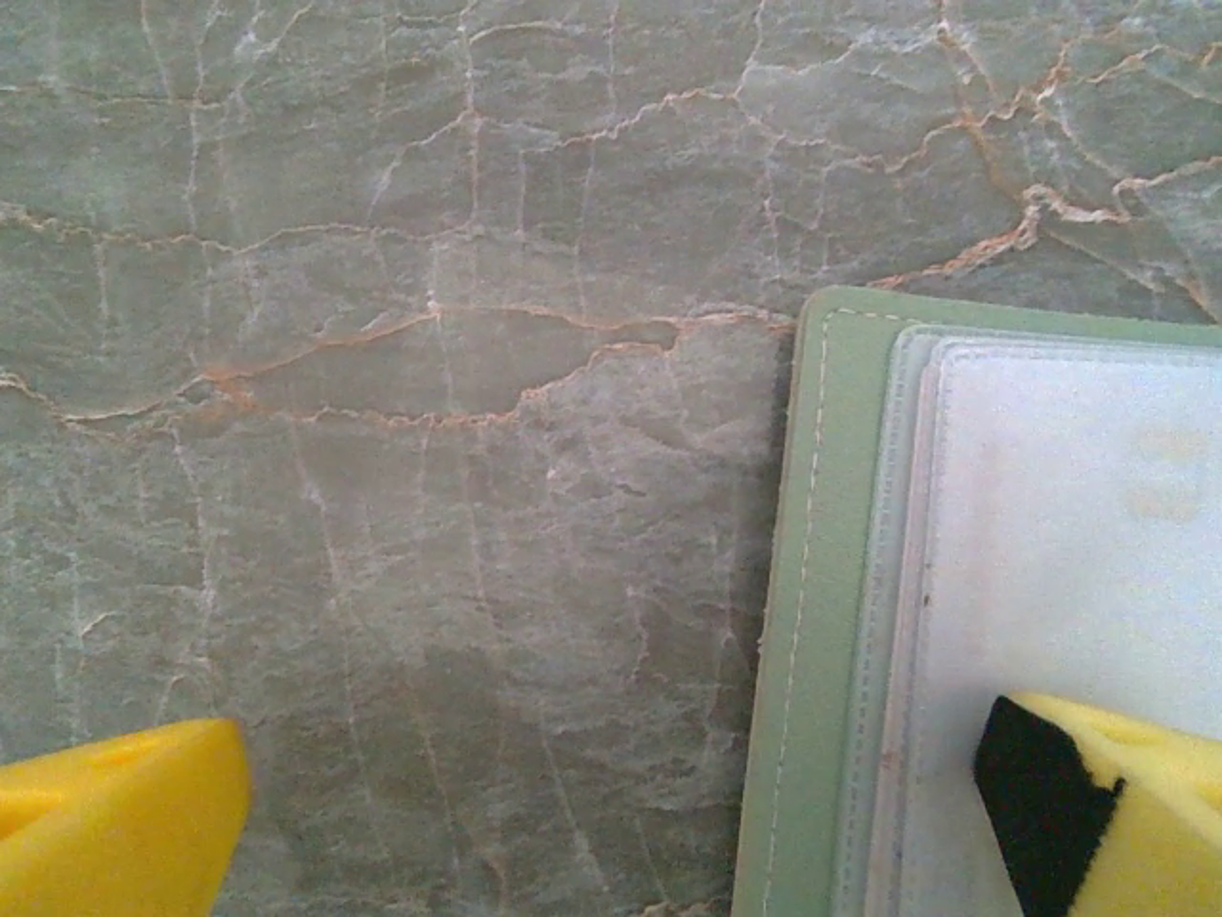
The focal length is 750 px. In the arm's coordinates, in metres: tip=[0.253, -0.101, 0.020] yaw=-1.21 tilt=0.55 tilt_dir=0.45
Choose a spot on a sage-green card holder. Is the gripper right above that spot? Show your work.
Sage-green card holder: pixel (821, 688)
Where the gripper would land: (617, 713)
Offset right in the picture: about 0.028 m
Offset up in the picture: about 0.003 m
Picture right, in the arm's axes = (cos(yaw), sin(yaw)) = (cos(-1.21), sin(-1.21)) = (0.353, -0.936)
Picture up, in the arm's axes = (-sin(yaw), cos(yaw)) = (0.936, 0.353)
Move = offset right * picture right + offset up * picture up = 0.028 * (0.353, -0.936) + 0.003 * (0.936, 0.353) = (0.013, -0.025) m
New position = tip + move = (0.253, -0.101) + (0.013, -0.025) = (0.266, -0.126) m
Length of the move = sqrt(0.013^2 + (-0.025)^2) = 0.028 m
Lined up (within 0.02 m)? 0.028 >= 0.02, so no
